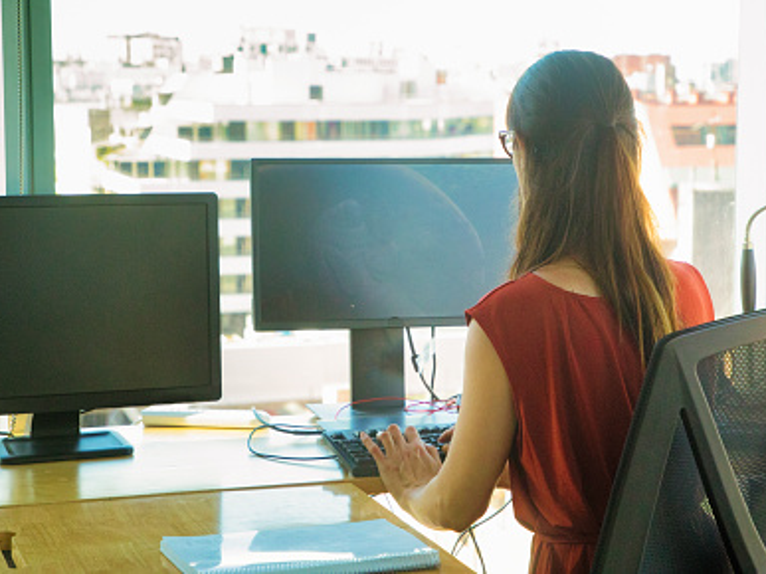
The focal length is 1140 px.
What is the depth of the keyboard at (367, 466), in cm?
198.6
